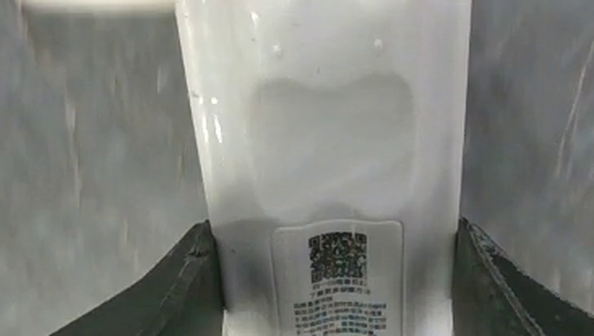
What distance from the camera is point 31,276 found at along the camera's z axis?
198mm

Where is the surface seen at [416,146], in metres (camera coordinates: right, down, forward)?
(0.021, -0.004, 0.121)

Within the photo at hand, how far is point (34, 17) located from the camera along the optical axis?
185 millimetres

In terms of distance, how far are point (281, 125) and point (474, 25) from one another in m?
0.085

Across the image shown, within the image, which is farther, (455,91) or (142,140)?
(142,140)

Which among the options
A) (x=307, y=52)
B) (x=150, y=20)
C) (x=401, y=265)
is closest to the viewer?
(x=307, y=52)

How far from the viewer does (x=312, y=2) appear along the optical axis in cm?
10.8

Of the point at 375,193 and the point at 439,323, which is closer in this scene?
the point at 375,193

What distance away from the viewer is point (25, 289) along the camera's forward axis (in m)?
0.199

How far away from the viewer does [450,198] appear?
0.130m

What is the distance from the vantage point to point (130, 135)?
189 mm

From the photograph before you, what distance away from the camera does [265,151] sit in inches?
4.74

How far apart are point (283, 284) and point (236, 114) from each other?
35 mm

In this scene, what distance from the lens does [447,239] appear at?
0.442ft

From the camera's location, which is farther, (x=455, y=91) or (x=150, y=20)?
(x=150, y=20)

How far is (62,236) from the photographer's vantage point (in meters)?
0.195

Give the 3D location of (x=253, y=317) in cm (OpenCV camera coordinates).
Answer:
(-0.8, 2.9, 13.9)

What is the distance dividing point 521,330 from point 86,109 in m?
0.136

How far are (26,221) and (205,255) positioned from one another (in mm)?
91

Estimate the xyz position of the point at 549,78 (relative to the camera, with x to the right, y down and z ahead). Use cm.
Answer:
(6.8, -2.4, 18.2)

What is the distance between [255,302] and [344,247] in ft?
0.071

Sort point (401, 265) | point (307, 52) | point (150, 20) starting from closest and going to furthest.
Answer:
1. point (307, 52)
2. point (401, 265)
3. point (150, 20)
